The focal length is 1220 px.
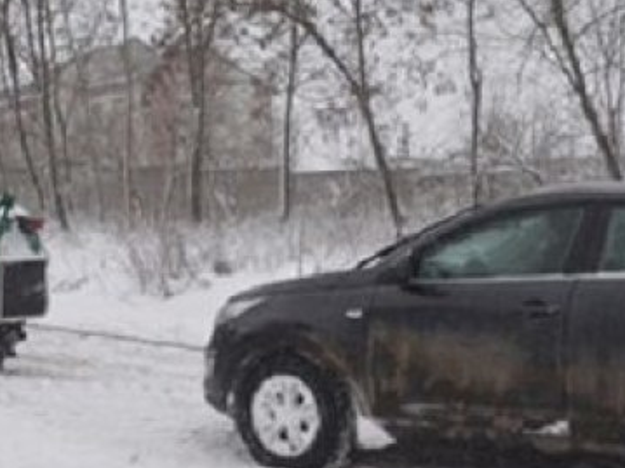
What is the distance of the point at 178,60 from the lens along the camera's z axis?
35495mm

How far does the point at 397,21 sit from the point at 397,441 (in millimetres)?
24868

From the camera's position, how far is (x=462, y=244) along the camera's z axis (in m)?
6.98

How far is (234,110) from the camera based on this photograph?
159 ft

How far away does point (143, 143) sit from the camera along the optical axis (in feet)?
140

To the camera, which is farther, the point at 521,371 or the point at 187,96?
the point at 187,96

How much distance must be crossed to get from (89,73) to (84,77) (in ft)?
3.13

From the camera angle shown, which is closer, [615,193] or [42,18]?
[615,193]

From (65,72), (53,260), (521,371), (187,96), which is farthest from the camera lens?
(65,72)

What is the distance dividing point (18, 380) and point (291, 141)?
31.4 meters

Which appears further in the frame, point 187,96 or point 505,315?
point 187,96

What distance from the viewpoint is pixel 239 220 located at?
24.5 meters

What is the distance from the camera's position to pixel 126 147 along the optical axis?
117ft

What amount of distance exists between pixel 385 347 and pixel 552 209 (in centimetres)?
118

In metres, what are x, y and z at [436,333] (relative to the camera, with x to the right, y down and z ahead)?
(0.68, 0.55, 6.83)

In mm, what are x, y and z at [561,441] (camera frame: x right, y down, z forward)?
(1285, 1077, 6438)

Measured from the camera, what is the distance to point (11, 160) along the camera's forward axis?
1984 inches

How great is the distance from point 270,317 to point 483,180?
64.6 ft

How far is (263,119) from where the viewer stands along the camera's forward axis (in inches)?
1520

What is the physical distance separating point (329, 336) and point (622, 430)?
1.70 metres

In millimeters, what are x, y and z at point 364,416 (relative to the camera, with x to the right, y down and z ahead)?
(297, 1044, 6984)

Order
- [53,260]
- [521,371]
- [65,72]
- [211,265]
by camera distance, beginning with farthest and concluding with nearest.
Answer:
[65,72] > [53,260] > [211,265] > [521,371]

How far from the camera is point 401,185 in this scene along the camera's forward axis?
31271 millimetres
